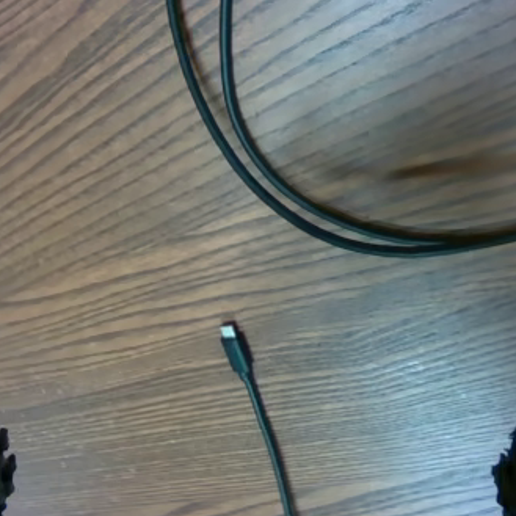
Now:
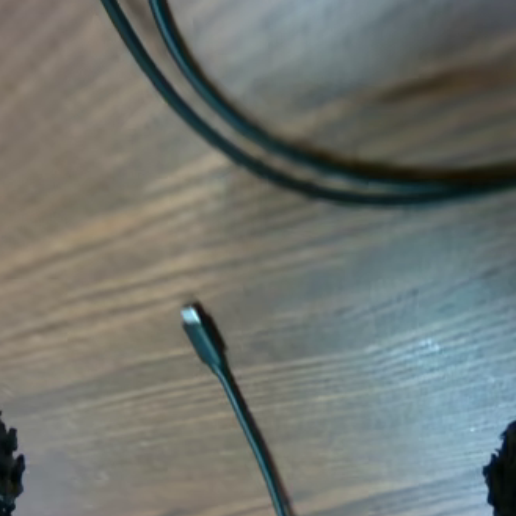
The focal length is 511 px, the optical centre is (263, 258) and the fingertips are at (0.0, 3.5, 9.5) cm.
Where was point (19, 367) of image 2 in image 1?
[74, 370]
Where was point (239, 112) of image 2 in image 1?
[281, 177]
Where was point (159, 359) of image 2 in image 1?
[195, 368]
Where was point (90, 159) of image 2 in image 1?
[160, 203]
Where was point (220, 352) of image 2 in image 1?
[249, 363]
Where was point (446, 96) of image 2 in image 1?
[434, 179]
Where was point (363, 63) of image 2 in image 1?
[376, 151]
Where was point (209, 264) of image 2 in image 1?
[246, 291]
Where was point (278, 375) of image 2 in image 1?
[294, 385]
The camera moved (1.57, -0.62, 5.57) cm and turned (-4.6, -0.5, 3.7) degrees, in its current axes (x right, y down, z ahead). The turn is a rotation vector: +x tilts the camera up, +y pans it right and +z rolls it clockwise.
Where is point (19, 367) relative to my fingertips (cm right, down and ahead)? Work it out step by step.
Same point in image 1: (74, 370)
Lens distortion: small
Corrected for the turn = (74, 370) rotated by (4.6, 0.5, -3.7) degrees = (88, 339)
Shift in x = 88 - 19 = 69 px
Pixels from centre = 88 - 263 = -175 px
Depth = (focal length * move right - pixels from centre * move ahead) / shift = (511 * 1.57 - (-175) * 5.57) / 69 = (802.27 - (-974.75)) / 69 = 1777.02 / 69 = 25.8 cm
Right of the camera = (x - centre x) * depth / focal length = (19 - 263) * 25.8 / 511 = -12.3 cm
Down from the camera = (y - centre y) * depth / focal length = (367 - 258) * 25.8 / 511 = 5.5 cm
From the fingertips = (right, down, depth) - fingertips = (-12.3, 5.5, 25.8) - (0.0, 3.5, 9.5) = (-12.3, 2.0, 16.3) cm
If I closed now, would that point be between the fingertips? no
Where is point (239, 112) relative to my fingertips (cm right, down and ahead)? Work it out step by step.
Same point in image 1: (281, 177)
Lens distortion: small
Corrected for the turn = (281, 177) rotated by (4.6, 0.5, -3.7) degrees = (279, 133)
Shift in x = 279 - 239 = 40 px
Pixels from centre = 279 - 263 = 16 px
Depth = (focal length * move right - pixels from centre * move ahead) / shift = (511 * 1.57 - 16 * 5.57) / 40 = (802.27 - 89.12) / 40 = 713.15 / 40 = 17.8 cm
Right of the camera = (x - centre x) * depth / focal length = (239 - 263) * 17.8 / 511 = -0.8 cm
Down from the camera = (y - centre y) * depth / focal length = (112 - 258) * 17.8 / 511 = -5.1 cm
From the fingertips = (right, down, depth) - fingertips = (-0.8, -5.1, 17.8) - (0.0, 3.5, 9.5) = (-0.8, -8.6, 8.3) cm
If I closed now, would that point be between the fingertips? no
